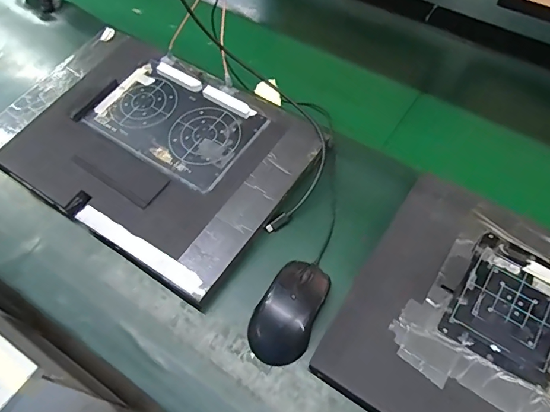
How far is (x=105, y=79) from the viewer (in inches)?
21.81

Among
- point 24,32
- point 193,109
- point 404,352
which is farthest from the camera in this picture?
point 24,32

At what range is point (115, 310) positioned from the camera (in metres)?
0.43

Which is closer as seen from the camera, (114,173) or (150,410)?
(114,173)

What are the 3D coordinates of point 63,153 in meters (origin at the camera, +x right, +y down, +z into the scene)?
(-0.258, -0.063, 0.502)

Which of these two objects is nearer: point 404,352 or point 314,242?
point 404,352

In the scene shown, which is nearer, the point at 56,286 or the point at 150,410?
the point at 56,286

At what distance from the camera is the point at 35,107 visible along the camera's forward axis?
1.783ft

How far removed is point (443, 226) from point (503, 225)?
0.07 metres

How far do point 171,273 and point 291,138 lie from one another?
21.9 centimetres

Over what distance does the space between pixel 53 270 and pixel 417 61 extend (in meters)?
0.67

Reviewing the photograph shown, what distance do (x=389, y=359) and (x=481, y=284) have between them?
124mm

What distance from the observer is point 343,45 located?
0.80 metres

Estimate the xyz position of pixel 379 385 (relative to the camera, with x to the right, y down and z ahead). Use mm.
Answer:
(97, 167, 384)

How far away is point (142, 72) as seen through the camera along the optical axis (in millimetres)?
568

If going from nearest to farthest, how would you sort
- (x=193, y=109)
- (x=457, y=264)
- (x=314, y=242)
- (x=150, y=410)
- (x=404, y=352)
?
1. (x=404, y=352)
2. (x=457, y=264)
3. (x=314, y=242)
4. (x=193, y=109)
5. (x=150, y=410)

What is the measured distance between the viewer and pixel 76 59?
581 mm

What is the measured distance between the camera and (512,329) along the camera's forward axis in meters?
0.41

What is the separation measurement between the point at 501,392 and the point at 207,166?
14.85 inches

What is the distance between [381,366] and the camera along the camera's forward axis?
391 mm

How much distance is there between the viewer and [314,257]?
468 millimetres

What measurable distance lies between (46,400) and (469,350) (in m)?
0.56

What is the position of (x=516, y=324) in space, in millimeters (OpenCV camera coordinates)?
(234, 116, 406)
